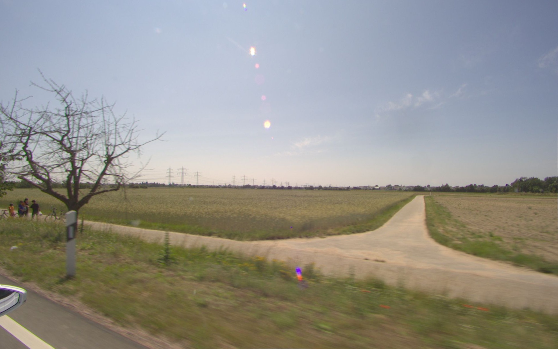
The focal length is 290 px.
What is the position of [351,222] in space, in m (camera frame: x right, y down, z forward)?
(4.86, 2.75, 19.14)

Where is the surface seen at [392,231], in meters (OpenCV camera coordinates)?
(6.97, 3.03, 17.58)

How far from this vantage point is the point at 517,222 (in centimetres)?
2189

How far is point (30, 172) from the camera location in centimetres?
993

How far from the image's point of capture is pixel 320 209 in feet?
66.2

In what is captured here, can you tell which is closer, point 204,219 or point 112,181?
point 112,181

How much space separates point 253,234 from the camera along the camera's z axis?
566 inches

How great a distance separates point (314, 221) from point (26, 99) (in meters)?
13.8

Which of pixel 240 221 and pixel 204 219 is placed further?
pixel 204 219

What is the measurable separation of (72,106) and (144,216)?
11.3 meters

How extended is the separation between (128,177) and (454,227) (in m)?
19.5

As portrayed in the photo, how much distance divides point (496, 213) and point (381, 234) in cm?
2236

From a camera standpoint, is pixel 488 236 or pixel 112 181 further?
pixel 488 236

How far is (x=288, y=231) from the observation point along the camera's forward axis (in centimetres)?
1489

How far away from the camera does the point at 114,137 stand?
477 inches

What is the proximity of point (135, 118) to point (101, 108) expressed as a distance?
4.63 feet

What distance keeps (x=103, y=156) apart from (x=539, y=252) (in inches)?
747

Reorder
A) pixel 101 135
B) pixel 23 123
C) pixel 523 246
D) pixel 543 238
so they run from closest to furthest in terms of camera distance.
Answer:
pixel 23 123 < pixel 101 135 < pixel 523 246 < pixel 543 238

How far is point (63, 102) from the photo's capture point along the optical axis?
10.4 m

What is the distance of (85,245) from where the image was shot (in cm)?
734

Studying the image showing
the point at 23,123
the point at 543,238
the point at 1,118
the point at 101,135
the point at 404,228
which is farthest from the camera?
the point at 404,228

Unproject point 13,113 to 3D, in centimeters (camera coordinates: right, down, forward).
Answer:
(-937, -226, 1006)

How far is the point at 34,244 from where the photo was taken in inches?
278
